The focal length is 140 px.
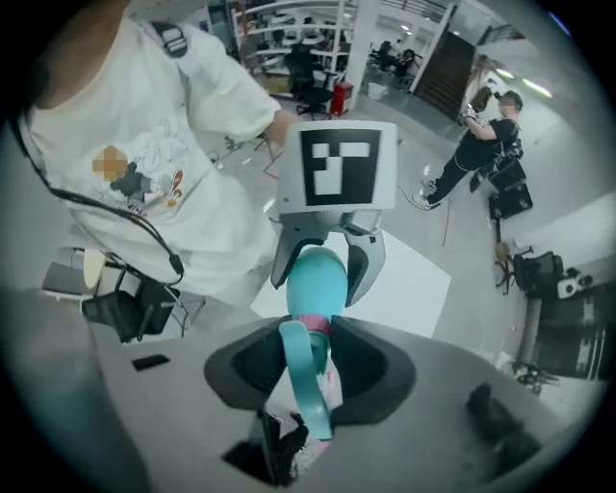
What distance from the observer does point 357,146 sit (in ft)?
0.251

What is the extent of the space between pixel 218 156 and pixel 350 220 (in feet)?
8.559

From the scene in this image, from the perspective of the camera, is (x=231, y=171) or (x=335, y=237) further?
(x=231, y=171)

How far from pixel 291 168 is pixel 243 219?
30.9 cm

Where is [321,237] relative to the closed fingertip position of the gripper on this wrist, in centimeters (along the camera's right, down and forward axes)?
(1.8, -6.4, 4.4)

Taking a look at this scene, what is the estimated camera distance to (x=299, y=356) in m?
0.073

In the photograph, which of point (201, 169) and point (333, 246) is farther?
point (333, 246)

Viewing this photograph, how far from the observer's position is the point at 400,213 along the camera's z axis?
5.297ft

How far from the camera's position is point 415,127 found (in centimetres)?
203.7

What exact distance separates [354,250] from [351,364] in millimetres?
116

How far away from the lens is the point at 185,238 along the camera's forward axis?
23.8cm

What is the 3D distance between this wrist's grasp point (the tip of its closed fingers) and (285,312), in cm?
48.0

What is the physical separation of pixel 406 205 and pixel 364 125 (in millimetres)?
2031

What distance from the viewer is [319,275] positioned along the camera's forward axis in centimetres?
14.1

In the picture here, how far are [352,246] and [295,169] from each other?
10.3cm

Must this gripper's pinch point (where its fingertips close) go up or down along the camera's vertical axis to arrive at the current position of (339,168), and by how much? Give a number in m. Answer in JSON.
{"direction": "up", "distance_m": 0.104}

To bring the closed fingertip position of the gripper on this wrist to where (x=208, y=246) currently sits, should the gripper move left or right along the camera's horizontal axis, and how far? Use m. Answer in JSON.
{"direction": "left", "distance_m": 0.222}

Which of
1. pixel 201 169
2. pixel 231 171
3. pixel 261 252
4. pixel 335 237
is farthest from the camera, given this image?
pixel 231 171

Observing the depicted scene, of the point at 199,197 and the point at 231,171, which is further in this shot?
the point at 231,171

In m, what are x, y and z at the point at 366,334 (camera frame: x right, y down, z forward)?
(0.031, 0.050, 0.073)

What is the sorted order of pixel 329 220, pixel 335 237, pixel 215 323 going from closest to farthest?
pixel 329 220
pixel 335 237
pixel 215 323

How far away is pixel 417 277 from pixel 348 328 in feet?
2.443

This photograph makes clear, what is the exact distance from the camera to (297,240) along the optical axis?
156 mm

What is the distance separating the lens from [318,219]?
5.58 inches

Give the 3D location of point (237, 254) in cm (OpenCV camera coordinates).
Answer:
(-20.2, 2.0, 36.9)

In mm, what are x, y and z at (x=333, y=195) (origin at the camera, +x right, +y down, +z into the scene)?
(15, -36, 98)

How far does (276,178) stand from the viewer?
1671mm
